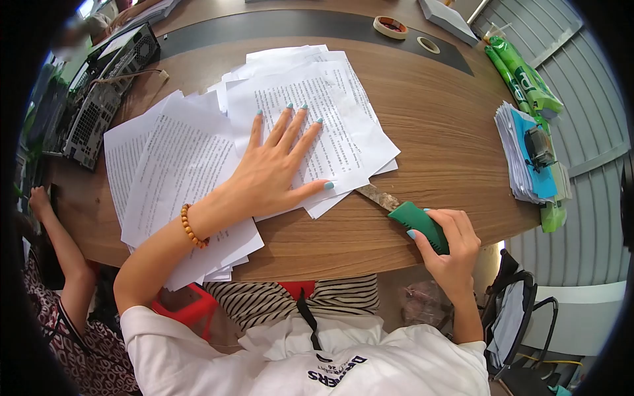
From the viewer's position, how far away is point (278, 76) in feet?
0.873

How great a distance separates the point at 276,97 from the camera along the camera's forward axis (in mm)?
261

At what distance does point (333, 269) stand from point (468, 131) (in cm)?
35.9

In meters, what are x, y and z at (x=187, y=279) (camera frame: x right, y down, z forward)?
(-0.167, 0.095, 0.191)

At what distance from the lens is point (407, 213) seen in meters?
0.237

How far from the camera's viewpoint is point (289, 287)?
50.4 cm

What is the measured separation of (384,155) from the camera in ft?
0.858

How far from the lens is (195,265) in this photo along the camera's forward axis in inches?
7.77

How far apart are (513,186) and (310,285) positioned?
0.559 m

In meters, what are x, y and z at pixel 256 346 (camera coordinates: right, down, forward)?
(-0.153, 0.321, 0.346)

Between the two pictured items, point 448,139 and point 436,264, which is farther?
point 448,139

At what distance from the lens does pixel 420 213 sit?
9.26 inches

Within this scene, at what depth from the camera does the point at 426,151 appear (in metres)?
0.285

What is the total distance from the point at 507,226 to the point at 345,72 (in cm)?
42.9

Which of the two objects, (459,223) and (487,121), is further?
(487,121)

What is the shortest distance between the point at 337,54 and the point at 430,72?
20.7 centimetres

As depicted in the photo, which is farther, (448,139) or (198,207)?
(448,139)

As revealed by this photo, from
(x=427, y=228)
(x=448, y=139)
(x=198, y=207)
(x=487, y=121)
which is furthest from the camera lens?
(x=487, y=121)

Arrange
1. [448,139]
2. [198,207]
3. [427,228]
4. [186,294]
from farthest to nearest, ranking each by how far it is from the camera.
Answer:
[186,294]
[448,139]
[427,228]
[198,207]

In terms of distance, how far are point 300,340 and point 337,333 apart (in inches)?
3.01

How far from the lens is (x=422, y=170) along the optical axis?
0.278m

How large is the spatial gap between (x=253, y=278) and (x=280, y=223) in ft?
0.248

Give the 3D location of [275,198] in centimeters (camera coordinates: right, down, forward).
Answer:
(-5.4, -0.2, 21.8)
